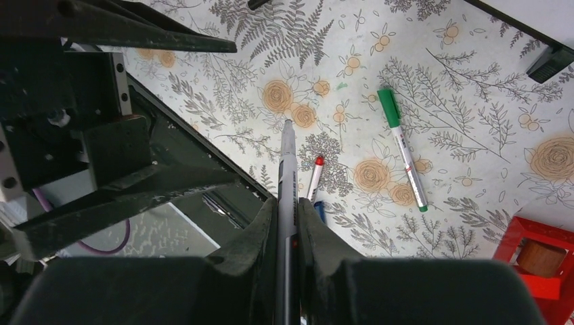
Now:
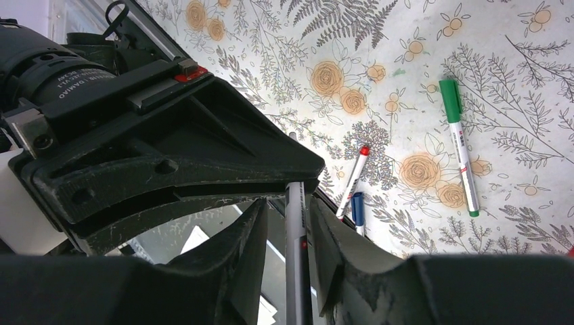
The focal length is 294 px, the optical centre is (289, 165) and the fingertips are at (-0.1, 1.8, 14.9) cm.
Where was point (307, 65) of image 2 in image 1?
[258, 85]
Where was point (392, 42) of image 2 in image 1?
[333, 59]
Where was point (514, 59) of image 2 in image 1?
[436, 68]
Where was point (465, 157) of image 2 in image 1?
[408, 158]
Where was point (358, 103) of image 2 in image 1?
[308, 117]
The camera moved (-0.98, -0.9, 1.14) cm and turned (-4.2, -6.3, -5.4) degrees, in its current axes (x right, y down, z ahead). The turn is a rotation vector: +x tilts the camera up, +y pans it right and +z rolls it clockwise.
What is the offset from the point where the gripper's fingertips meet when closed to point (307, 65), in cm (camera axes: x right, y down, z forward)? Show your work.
Match in image 1: (258, 85)
Lens distortion: small
Corrected for the turn = (258, 85) rotated by (4.2, 6.3, 5.4) degrees = (299, 61)
Shift in x = 299 - 307 = -8 px, too small to triangulate
Estimated depth ≈ 34.4 cm
Right of the camera = (x - centre x) × depth / focal length = (307 - 289) × 34.4 / 294 = 2.1 cm
Down from the camera = (y - centre y) × depth / focal length = (65 - 165) × 34.4 / 294 = -11.7 cm
Offset = (right, down, depth) - fingertips = (2.1, -11.7, 34.4) - (-0.1, 1.8, 14.9) = (2.2, -13.5, 19.5) cm
Would closing now pinch that exact spot? no
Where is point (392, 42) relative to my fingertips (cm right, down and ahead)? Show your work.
Match in image 1: (333, 59)
Lens distortion: small, but there's too little parallax to triangulate reliably
Estimated depth ≈ 29.1 cm
Right of the camera ≈ 10.3 cm
Down from the camera ≈ -12.3 cm
Offset = (right, down, depth) - fingertips = (10.3, -12.3, 29.1) - (-0.1, 1.8, 14.9) = (10.4, -14.1, 14.2) cm
Would closing now pinch that exact spot? no
